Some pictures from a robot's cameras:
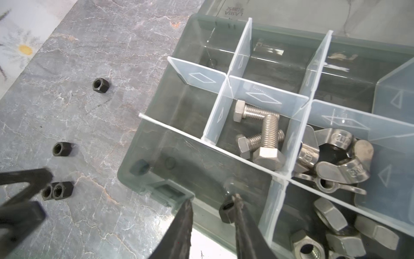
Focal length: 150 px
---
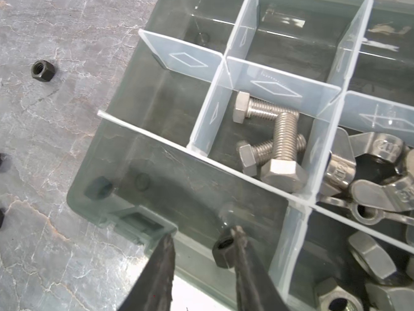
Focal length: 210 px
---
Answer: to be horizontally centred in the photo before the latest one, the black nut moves right.
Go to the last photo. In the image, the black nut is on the left.
